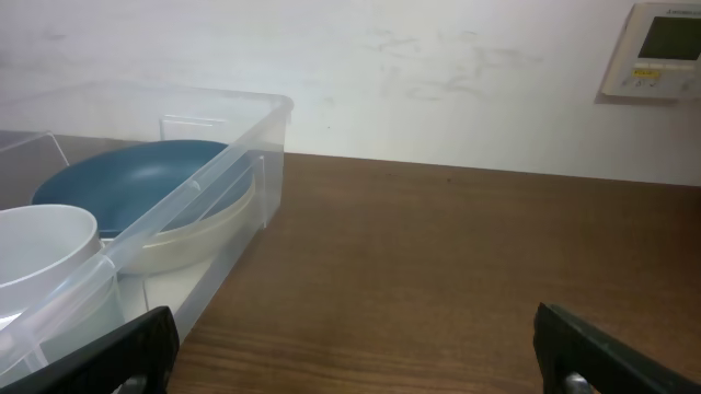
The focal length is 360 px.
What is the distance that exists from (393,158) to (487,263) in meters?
0.281

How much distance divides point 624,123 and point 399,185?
0.371 metres

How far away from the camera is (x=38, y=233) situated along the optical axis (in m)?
0.246

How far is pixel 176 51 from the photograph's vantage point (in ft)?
1.862

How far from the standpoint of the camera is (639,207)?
0.521 meters

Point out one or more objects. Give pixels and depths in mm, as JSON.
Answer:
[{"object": "wall thermostat", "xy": [657, 49], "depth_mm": 490}]

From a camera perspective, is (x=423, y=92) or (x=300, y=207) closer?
(x=300, y=207)

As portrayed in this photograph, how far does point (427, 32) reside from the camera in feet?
1.703

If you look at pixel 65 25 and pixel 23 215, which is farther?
pixel 65 25

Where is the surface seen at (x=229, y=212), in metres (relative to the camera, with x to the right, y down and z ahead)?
(-0.106, 0.016, 0.321)

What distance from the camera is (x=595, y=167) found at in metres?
0.595

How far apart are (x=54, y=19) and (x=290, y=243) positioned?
54.6cm

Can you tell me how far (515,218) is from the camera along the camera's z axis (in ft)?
1.570

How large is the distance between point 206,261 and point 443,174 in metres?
0.401

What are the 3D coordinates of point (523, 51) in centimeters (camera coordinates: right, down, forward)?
(25.9, -21.2, 51.9)

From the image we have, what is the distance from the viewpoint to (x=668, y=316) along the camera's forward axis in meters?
0.333

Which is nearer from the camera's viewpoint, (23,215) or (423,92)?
(23,215)

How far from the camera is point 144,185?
42.2 cm
